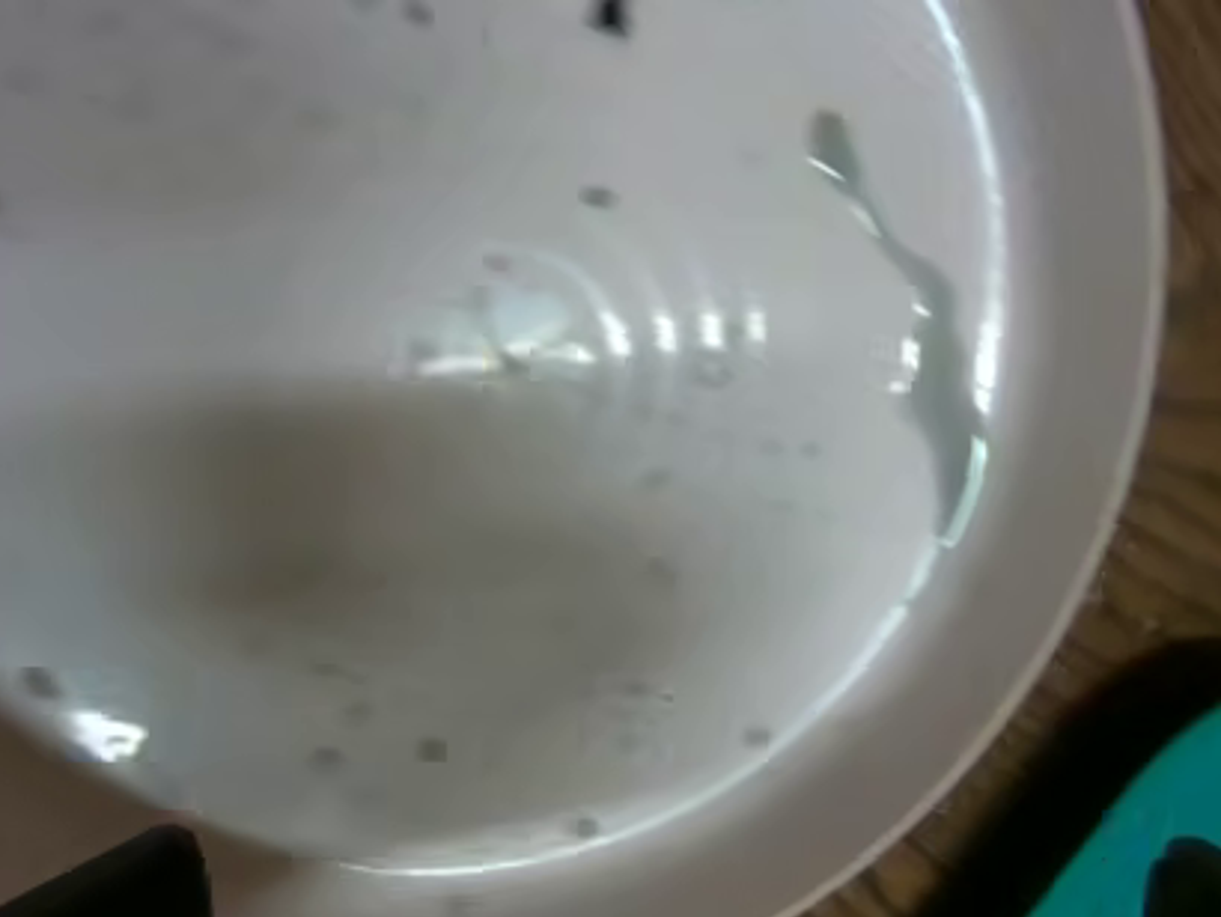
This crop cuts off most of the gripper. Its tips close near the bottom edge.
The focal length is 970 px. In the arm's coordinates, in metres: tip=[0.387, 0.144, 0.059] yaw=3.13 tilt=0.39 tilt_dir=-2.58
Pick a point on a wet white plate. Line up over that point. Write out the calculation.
Wet white plate: at (466, 448)
Spot straight below the gripper: (538, 652)
Error right in the picture ≈ -0.009 m
Error up in the picture ≈ 0.034 m
Picture right, in the arm's axes = (cos(yaw), sin(yaw)) = (cos(3.13), sin(3.13)) = (-1.000, 0.012)
Picture up, in the arm's axes = (-sin(yaw), cos(yaw)) = (-0.012, -1.000)
Move = error right · picture right + error up · picture up = -0.009 · (-1.000, 0.012) + 0.034 · (-0.012, -1.000) = (0.009, -0.034) m
Goal = tip + move = (0.387, 0.144) + (0.009, -0.034) = (0.396, 0.110) m
Distance to move = √(0.009² + (-0.034)²) = 0.035 m
Lined up already (within 0.02 m)? 0.035 ≥ 0.02, so no
